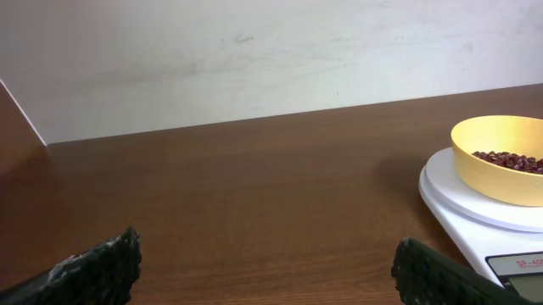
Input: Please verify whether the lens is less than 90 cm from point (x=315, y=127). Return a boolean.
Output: True
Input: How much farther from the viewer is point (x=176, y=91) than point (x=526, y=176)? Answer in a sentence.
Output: Point (x=176, y=91) sits 36.7 cm further back.
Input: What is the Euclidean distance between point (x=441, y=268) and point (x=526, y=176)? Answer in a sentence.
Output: The distance is about 23.5 cm.
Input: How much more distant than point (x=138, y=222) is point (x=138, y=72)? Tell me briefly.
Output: Around 20.4 cm, I think.
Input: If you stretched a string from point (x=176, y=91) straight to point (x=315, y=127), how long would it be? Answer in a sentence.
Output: I get 31.1 cm.
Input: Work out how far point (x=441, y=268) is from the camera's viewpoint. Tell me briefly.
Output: Looks like 7.4 cm.
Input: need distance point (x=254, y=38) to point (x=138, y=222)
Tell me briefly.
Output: ~39.5 cm
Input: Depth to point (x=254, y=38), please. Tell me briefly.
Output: Looks like 54.7 cm.
